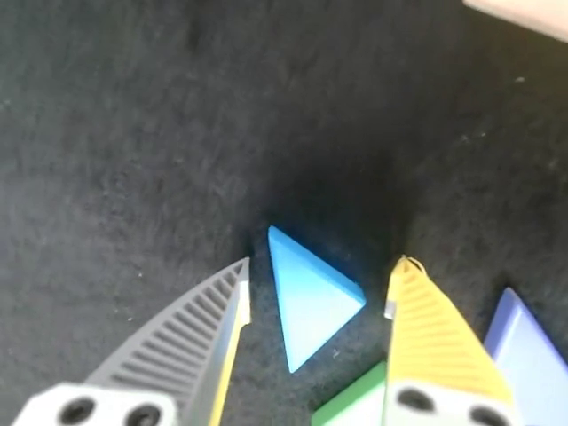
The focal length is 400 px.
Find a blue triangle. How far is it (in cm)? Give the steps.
Location: (320, 299)
Endpoints: (278, 300), (359, 287)
Apparent span = √((359 - 278)² + (300 - 287)²) = 82 px
True span ≈ 2.2 cm
Depth = focal length · true span / apparent span = 400 · 2.2 / 82 = 10.7 cm
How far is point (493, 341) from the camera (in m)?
0.114
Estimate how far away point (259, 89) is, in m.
0.090
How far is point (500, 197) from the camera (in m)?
0.099
